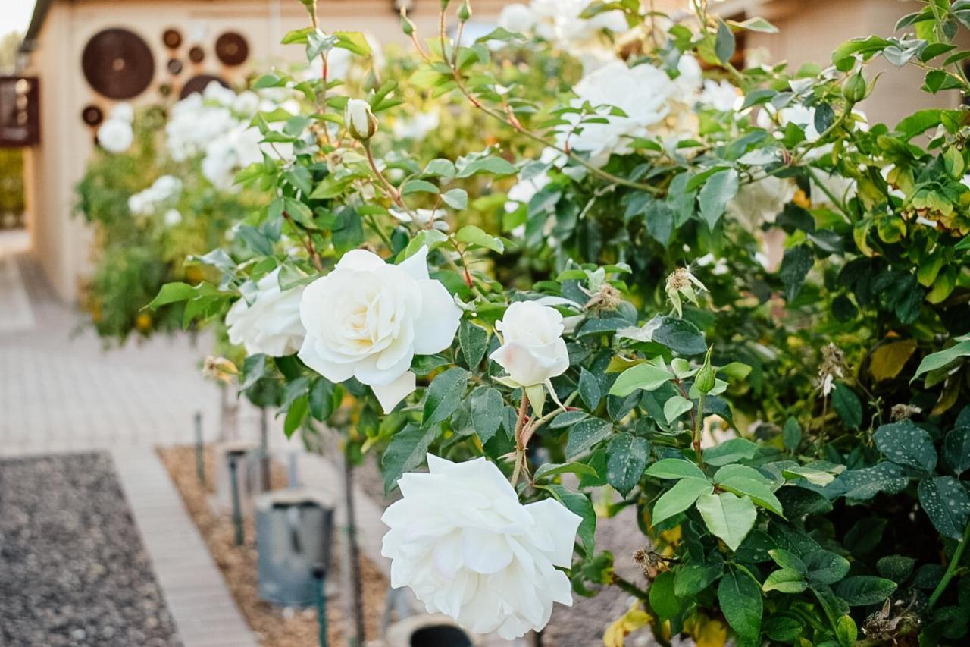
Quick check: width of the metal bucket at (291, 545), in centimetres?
21.5 centimetres
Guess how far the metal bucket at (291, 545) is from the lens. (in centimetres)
455.7 centimetres
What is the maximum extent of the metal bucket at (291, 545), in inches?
13.2 inches
